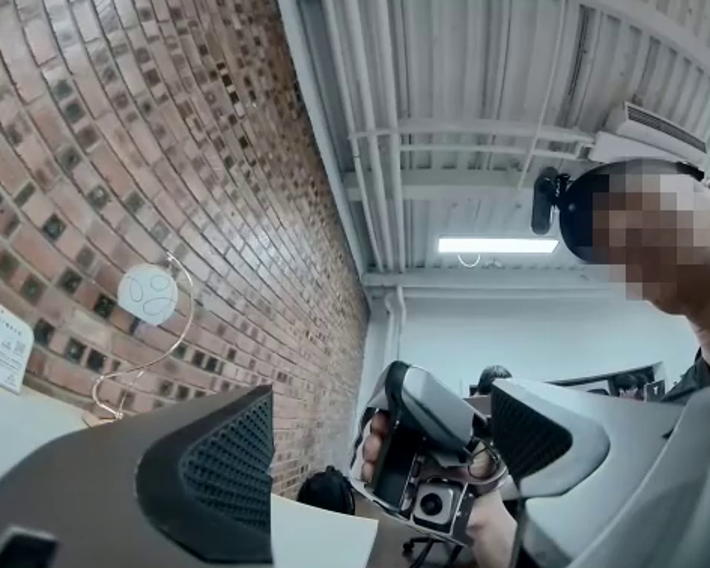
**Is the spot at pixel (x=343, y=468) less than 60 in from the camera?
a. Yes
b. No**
b

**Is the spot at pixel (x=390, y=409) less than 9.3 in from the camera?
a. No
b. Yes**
b

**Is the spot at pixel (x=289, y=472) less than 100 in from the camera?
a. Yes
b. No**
a

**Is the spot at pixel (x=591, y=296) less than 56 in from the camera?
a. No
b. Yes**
a

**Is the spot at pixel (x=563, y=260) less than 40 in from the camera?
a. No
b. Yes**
a

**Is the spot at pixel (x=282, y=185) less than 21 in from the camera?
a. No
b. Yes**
a

